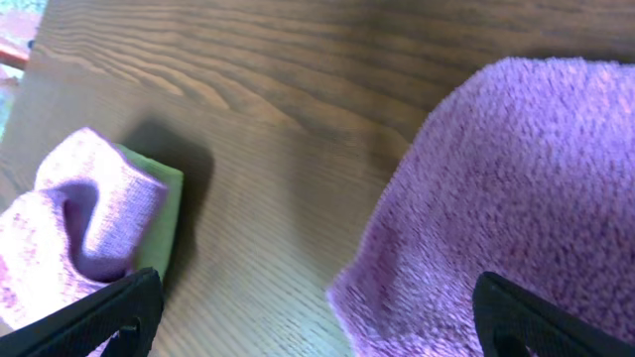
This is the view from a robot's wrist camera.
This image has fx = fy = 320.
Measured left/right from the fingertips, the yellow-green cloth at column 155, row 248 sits 11 centimeters left.
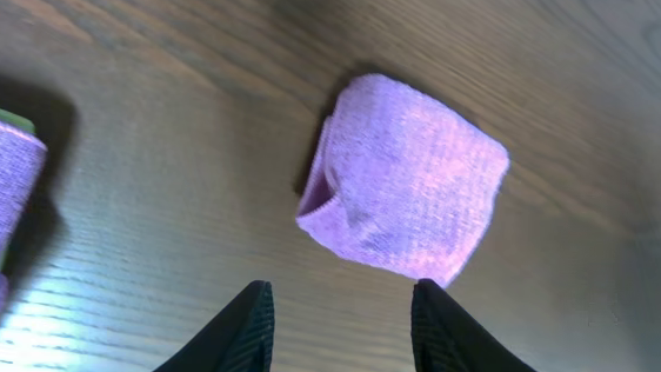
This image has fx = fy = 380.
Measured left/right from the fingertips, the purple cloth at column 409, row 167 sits 5 centimeters right.
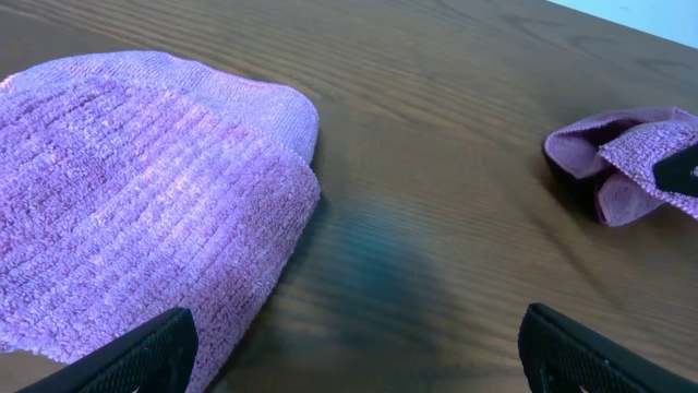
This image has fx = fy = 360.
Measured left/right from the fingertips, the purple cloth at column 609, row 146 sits 16 centimeters right.
